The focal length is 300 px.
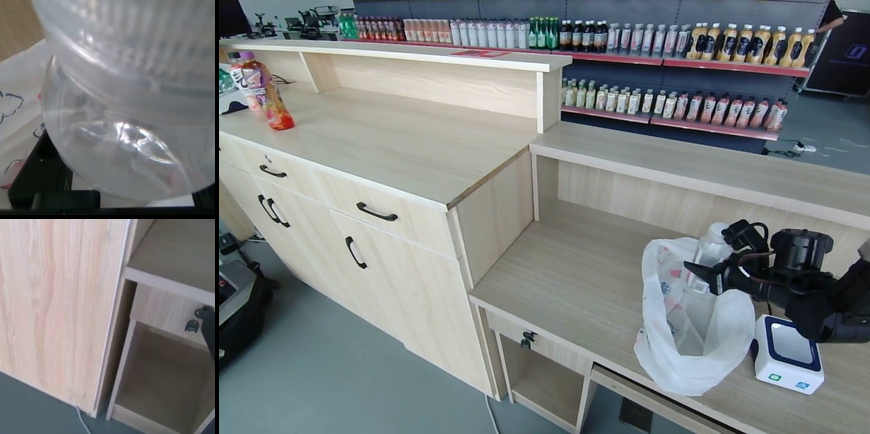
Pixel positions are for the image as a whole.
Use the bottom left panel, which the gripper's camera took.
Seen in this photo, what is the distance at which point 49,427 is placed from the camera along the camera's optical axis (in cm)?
107.7

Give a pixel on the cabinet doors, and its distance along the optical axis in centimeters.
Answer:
[39, 285], 72.3 centimeters

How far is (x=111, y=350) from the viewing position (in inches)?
32.21

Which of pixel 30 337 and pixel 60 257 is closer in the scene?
pixel 60 257

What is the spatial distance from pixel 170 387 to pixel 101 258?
2.170 feet

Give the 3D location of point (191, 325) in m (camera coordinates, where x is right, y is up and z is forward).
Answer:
(0.168, 0.000, 0.643)

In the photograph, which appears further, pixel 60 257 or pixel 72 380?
pixel 72 380

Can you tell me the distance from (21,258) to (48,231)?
0.115 metres

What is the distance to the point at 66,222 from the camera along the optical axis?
1.907 ft

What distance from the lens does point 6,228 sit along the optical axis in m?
0.637

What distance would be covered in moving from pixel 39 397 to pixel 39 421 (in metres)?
0.099

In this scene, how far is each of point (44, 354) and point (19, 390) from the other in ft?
1.095

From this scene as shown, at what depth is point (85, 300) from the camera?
70.2 cm

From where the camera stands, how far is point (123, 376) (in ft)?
3.107

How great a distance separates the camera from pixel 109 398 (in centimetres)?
110.6

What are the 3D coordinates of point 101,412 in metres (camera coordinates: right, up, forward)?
(-0.023, -0.326, 1.130)

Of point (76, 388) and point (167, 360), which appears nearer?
point (76, 388)

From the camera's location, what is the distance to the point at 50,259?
0.655 meters
